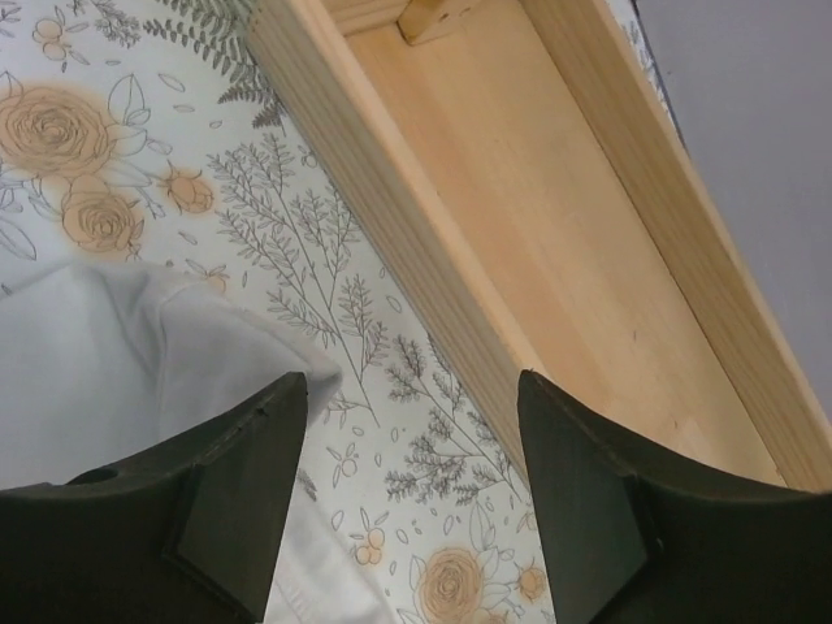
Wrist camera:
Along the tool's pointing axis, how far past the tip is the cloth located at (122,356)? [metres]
0.040 m
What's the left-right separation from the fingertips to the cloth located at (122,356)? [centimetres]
left by 12.0 cm
